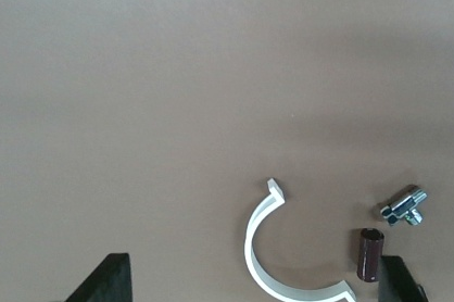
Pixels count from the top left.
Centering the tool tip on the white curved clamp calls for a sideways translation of 0.085 m to the right.
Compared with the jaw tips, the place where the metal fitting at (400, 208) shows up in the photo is higher.
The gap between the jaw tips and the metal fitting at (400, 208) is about 0.385 m.
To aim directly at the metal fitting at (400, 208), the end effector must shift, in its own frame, down.
